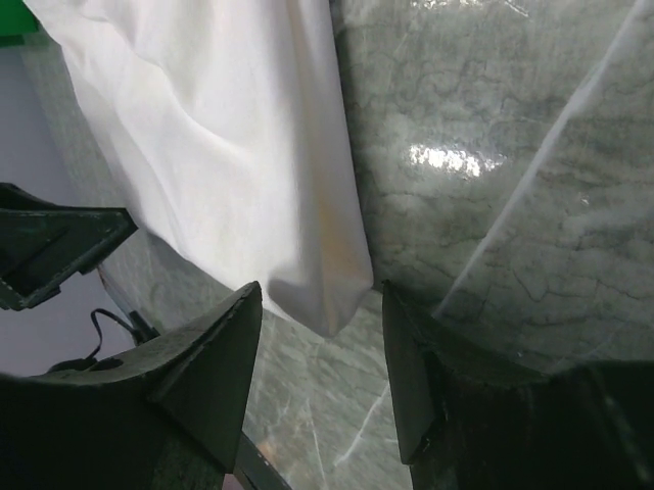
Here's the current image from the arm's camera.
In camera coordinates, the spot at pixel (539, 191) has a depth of 4 inches.
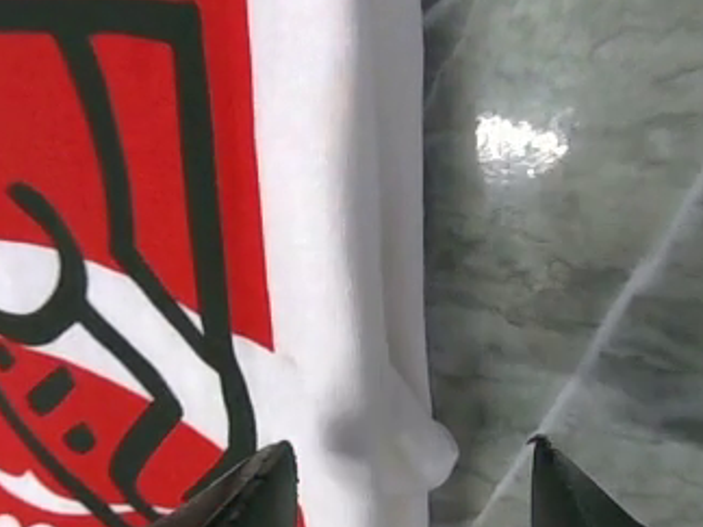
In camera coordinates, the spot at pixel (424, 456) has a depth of 7 inches.
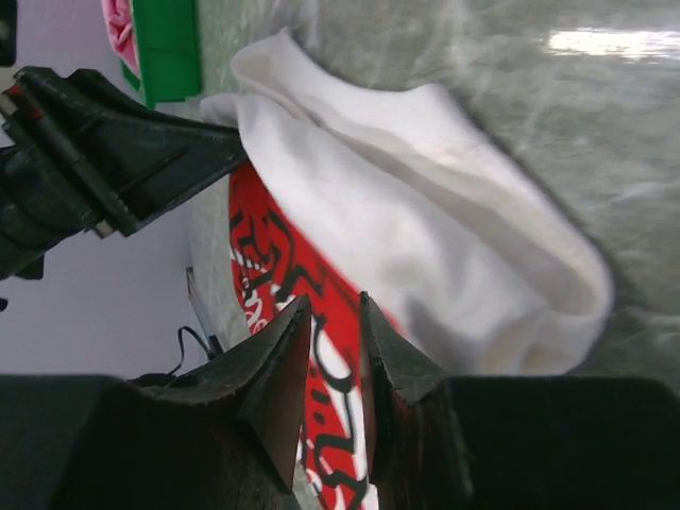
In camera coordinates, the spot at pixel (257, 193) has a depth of 11 inches.
